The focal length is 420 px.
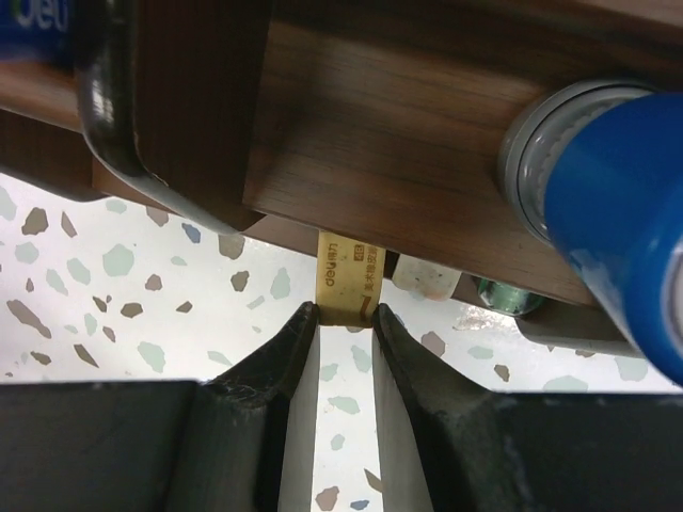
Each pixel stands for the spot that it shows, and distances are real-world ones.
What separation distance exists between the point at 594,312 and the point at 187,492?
0.099m

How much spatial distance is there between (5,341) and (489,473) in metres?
0.306

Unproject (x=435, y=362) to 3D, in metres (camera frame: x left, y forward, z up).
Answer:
(-0.019, 0.093, -0.022)

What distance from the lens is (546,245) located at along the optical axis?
9.6cm

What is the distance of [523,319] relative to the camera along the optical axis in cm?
14.8

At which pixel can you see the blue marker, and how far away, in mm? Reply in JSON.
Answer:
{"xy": [630, 213], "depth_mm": 48}

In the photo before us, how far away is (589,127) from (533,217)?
20mm

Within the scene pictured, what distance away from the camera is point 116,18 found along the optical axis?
0.174ft

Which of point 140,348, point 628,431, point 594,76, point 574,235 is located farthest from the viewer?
point 140,348

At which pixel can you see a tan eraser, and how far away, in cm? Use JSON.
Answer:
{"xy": [344, 284], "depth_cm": 13.6}

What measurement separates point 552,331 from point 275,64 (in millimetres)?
106

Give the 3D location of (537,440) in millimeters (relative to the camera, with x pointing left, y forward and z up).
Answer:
(-14, 32, -13)

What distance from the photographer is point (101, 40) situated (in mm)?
54

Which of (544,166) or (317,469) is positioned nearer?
(544,166)

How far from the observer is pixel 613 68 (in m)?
0.080

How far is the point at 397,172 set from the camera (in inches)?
3.83

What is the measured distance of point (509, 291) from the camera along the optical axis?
0.439 feet

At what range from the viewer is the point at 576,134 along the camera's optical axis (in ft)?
0.223

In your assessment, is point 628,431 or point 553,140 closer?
point 628,431
